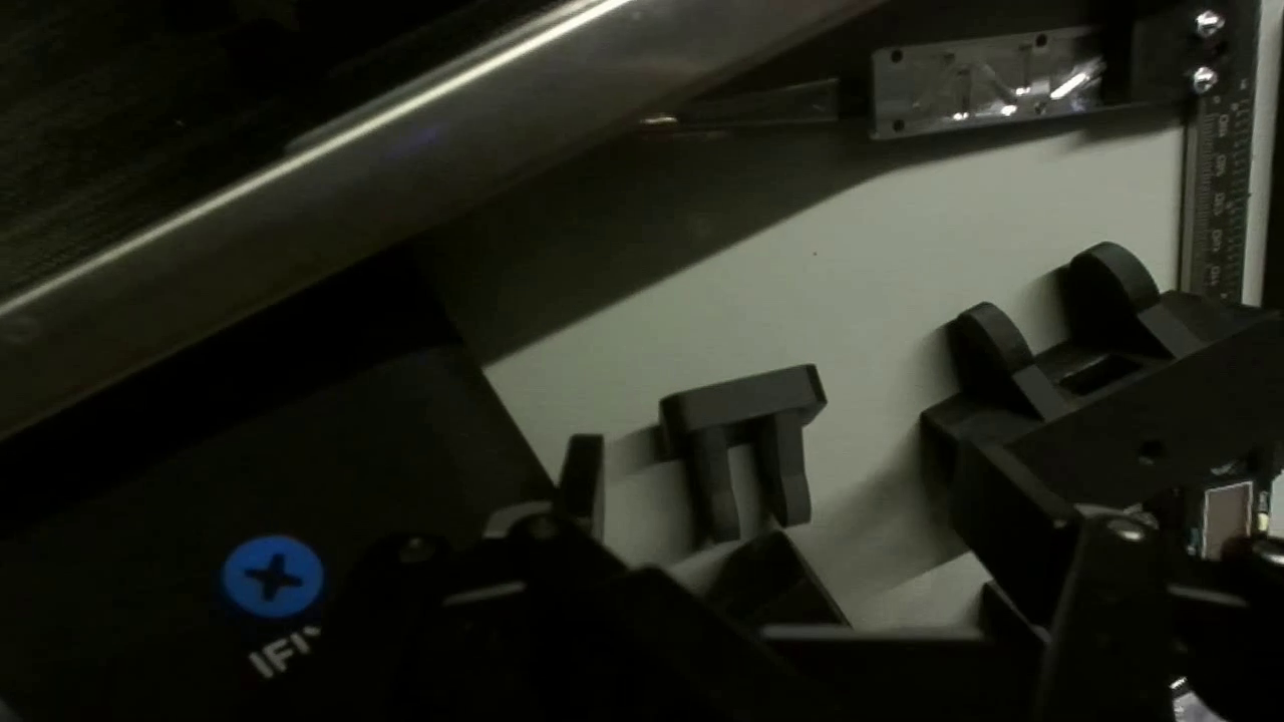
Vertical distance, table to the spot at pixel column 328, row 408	3.1 cm
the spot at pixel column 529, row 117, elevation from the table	7.4 cm
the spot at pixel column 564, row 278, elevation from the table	0.0 cm
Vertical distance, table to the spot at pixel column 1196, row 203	0.0 cm
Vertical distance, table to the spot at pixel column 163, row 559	3.5 cm
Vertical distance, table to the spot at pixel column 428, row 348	2.5 cm
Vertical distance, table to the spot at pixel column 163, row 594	3.5 cm
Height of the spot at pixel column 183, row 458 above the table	3.4 cm
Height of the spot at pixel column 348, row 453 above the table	3.1 cm
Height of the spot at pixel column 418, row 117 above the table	7.5 cm
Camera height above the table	19.0 cm
